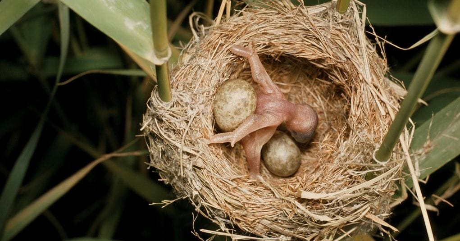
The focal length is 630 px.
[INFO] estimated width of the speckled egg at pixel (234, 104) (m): 0.014
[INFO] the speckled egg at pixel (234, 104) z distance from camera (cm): 21.6
